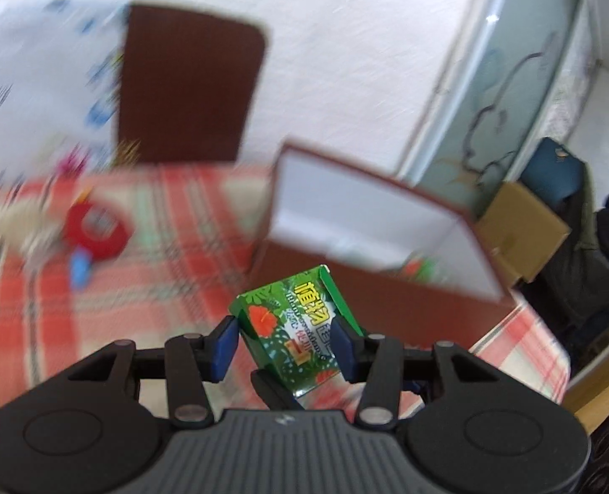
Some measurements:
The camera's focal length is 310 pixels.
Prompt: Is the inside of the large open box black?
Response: No, it's white.

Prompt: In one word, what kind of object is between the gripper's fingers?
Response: Box

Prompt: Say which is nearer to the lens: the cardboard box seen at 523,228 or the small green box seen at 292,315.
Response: The small green box.

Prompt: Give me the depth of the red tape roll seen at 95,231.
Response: 24.6 cm.

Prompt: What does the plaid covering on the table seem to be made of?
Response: It seems to be made of fabric.

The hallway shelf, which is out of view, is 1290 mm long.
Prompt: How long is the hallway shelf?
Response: 1290 mm

